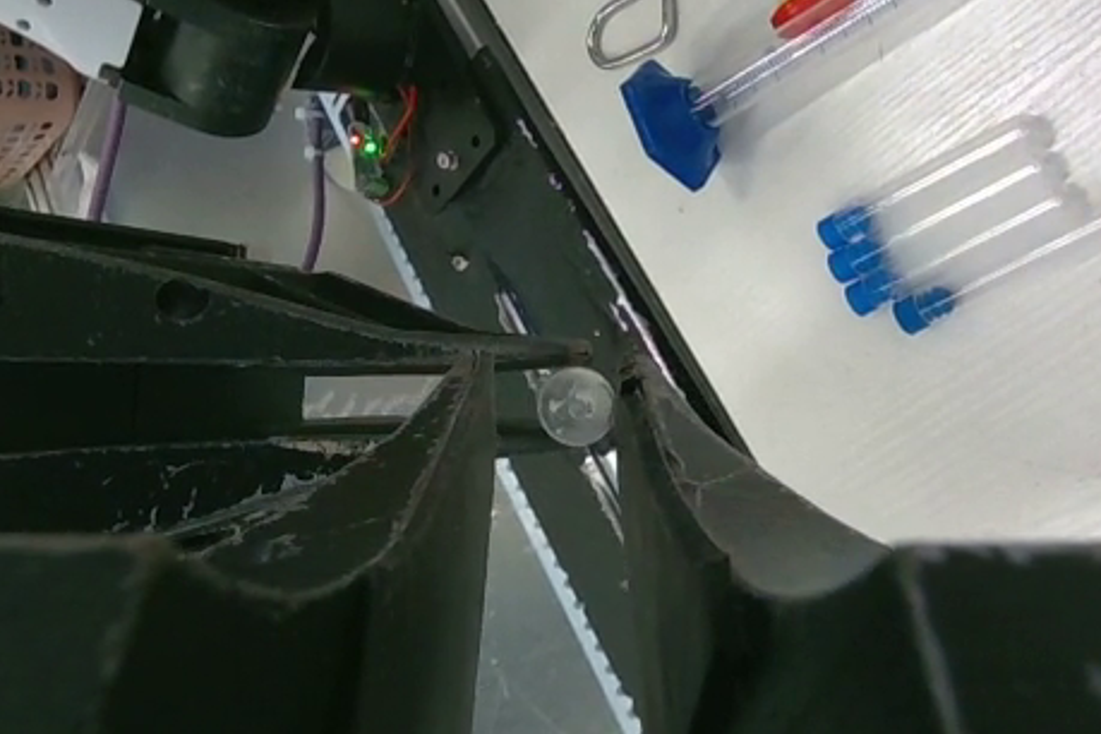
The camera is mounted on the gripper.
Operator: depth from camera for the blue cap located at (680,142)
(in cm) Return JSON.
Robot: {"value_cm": 35.9}
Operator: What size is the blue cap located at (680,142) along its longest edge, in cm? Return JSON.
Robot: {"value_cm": 5.1}
